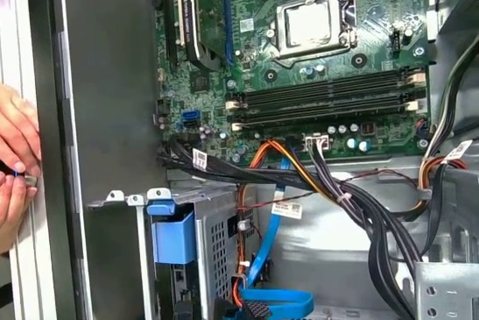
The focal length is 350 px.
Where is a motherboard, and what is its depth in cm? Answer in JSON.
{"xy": [297, 55], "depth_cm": 31.1}
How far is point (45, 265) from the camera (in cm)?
49.4
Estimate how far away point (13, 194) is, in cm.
45.3
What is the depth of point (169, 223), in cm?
21.8
